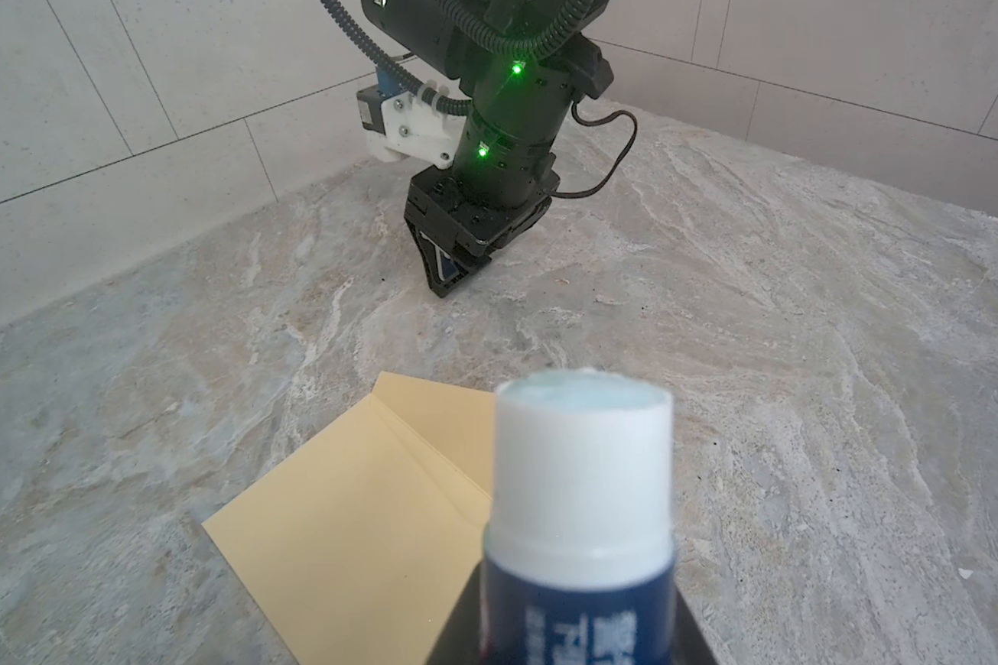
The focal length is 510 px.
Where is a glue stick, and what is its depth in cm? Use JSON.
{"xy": [579, 534], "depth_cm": 6.1}
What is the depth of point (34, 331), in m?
0.391
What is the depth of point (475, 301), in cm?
41.6
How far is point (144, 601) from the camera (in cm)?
25.5
